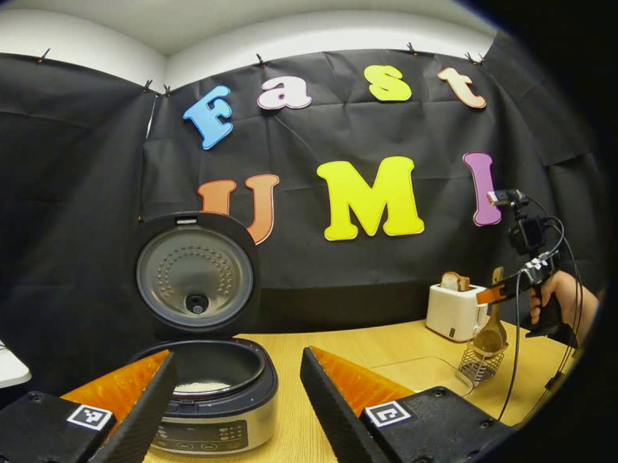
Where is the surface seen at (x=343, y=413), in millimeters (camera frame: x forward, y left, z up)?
(70, -19, -75)

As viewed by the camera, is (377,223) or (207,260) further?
(377,223)

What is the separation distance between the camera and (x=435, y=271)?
28.94 inches

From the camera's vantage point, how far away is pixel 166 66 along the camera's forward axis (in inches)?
43.40

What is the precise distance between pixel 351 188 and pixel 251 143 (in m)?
0.411

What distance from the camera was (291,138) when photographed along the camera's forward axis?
84.3cm

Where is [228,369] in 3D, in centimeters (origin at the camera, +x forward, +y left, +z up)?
(33.1, 11.5, -25.1)

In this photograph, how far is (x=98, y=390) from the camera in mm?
56

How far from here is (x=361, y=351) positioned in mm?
596

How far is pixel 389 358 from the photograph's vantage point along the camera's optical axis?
0.533m

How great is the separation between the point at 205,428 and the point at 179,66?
69.75 inches

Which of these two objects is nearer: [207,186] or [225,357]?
[225,357]

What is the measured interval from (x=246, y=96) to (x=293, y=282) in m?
0.866

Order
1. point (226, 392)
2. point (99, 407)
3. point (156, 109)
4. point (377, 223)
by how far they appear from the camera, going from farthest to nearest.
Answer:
point (156, 109) → point (377, 223) → point (226, 392) → point (99, 407)

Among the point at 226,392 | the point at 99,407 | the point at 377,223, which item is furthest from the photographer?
the point at 377,223

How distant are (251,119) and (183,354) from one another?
925mm

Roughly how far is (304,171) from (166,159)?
0.592 meters

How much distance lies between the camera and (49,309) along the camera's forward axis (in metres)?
0.444

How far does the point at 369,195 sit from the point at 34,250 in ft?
3.653

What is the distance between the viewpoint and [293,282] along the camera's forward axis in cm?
78.6

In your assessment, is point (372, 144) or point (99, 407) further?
point (372, 144)

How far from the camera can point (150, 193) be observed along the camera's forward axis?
867 mm

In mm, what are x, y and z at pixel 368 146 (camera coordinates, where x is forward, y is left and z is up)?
(783, -212, 317)
